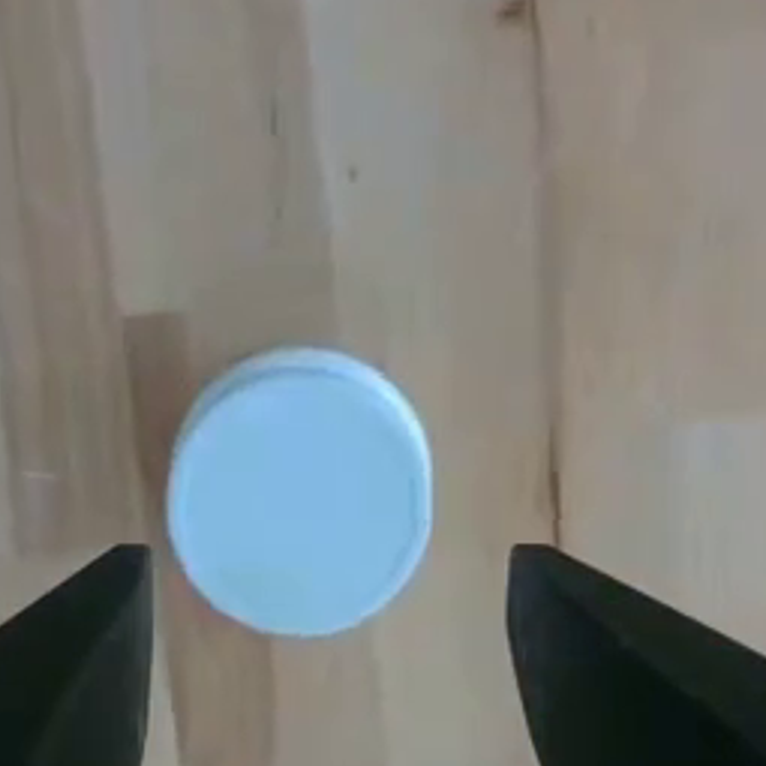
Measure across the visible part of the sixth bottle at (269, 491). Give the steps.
Actual size ≈ 3.5 cm
Opposite edges: (166, 491), (431, 491)
Size in pixels = 431 − 166 = 265 px
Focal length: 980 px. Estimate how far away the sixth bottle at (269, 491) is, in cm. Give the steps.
Depth = focal length × actual size ÷ size in pixels = 980 × 3.5 ÷ 265 = 12.9 cm
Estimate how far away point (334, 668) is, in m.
0.202
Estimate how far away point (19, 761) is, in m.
0.062
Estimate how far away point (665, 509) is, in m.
0.196
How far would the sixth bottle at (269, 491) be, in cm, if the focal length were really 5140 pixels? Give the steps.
Depth = focal length × actual size ÷ size in pixels = 5140 × 3.5 ÷ 265 = 67.9 cm
